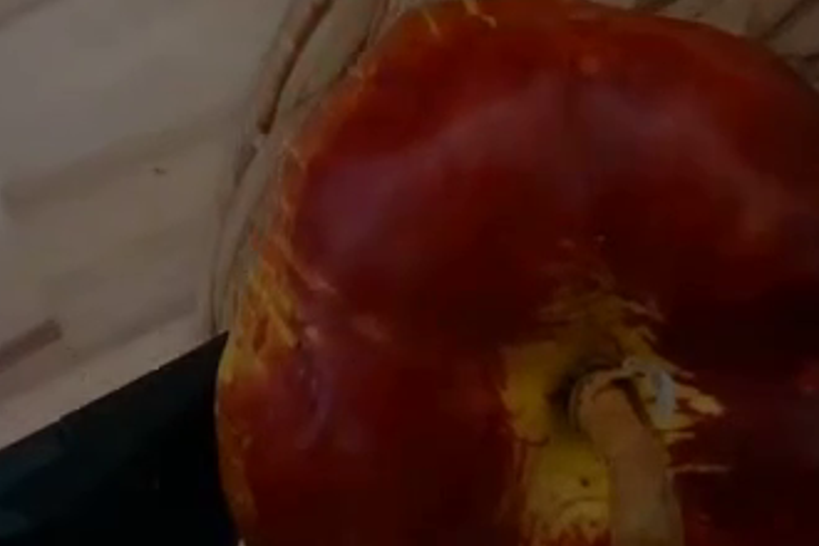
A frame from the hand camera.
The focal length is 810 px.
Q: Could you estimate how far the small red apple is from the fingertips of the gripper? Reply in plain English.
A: Roughly 43 millimetres.
